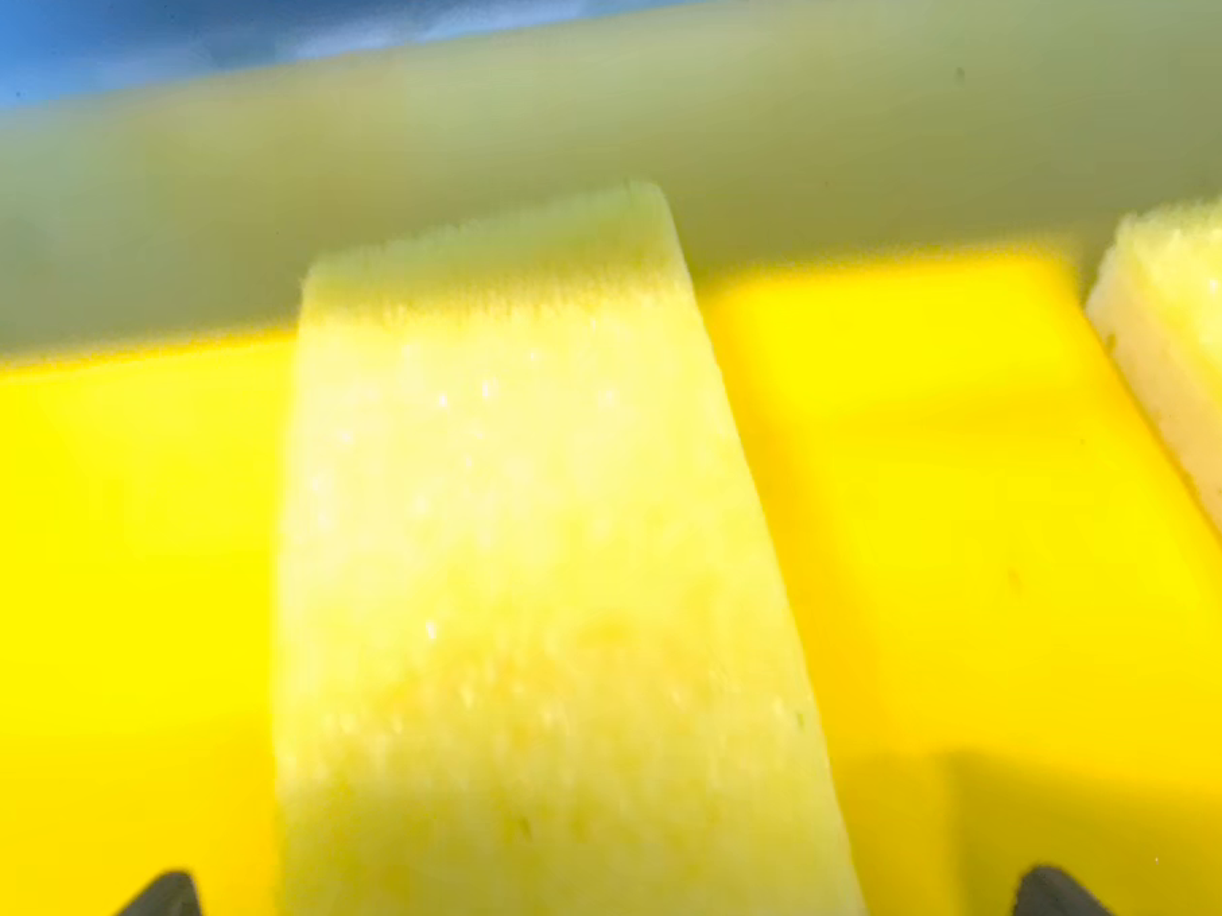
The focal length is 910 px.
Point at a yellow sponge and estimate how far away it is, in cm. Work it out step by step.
Pixel: (547, 729)
Endpoints: (275, 663), (773, 557)
Size in pixels = √((773 - 275)² + (663 - 557)²) = 509 px
Actual size ≈ 6.9 cm
Depth = focal length × actual size / size in pixels = 910 × 6.9 / 509 = 12.3 cm
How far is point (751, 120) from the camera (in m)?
0.206
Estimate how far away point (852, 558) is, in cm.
14.3
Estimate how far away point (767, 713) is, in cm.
11.0
